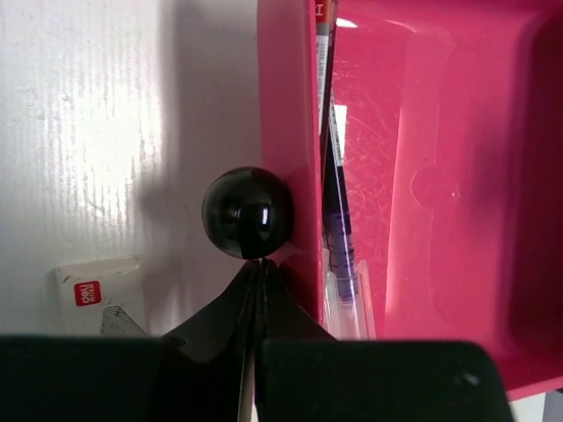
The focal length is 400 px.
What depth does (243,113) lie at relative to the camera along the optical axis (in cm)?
18.5

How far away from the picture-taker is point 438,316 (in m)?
0.21

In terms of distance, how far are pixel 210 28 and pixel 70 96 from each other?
6.5 centimetres

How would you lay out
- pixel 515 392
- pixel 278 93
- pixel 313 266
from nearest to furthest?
pixel 313 266 → pixel 278 93 → pixel 515 392

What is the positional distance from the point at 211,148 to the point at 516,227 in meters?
0.17

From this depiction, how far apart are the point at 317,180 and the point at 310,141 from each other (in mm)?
11

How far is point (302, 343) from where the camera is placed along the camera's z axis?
0.03 m

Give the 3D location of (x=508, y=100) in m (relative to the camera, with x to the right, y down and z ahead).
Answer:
(0.124, -0.061, 0.219)

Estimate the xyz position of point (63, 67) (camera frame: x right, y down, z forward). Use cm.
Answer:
(-7.8, -5.2, 14.3)

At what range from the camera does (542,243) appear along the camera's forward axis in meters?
0.23

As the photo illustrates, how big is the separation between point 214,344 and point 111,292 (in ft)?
0.28

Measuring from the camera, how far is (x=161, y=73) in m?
0.16

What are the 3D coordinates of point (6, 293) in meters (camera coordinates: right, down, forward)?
(-0.097, 0.029, 0.138)

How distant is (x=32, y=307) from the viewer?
14.3cm

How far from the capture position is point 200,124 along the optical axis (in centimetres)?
17.4

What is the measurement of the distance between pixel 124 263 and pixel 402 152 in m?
0.14

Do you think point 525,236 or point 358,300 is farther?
point 525,236

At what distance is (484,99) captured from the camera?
215 mm

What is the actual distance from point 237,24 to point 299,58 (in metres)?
0.08

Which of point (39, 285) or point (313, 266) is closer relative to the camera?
point (313, 266)

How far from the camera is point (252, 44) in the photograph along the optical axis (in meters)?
0.18

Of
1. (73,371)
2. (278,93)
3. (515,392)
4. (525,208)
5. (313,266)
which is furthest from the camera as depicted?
(525,208)

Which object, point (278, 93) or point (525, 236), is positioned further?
point (525, 236)
